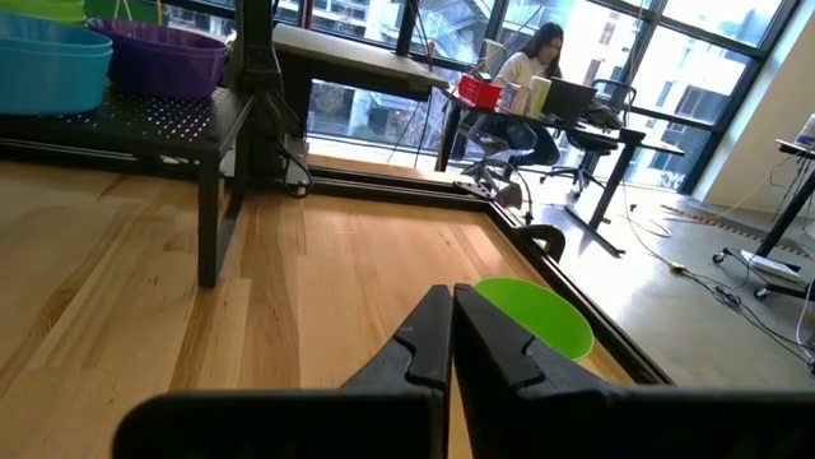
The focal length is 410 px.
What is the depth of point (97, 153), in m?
0.534
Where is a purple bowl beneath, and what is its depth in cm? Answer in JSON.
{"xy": [154, 72], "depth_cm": 38.5}
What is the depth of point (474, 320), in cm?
8.2
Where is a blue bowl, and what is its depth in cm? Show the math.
Position in the image: (55, 82)
Edge pixels: (56, 54), (56, 114)
Span in the image = 114 − 54 = 60 px
Actual span ≈ 4.2 cm
Distance = focal length × actual span / span in the image = 410 × 4.2 / 60 = 28.7 cm
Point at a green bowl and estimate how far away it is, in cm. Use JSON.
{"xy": [527, 301], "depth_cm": 43.2}
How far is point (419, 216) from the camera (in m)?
0.639
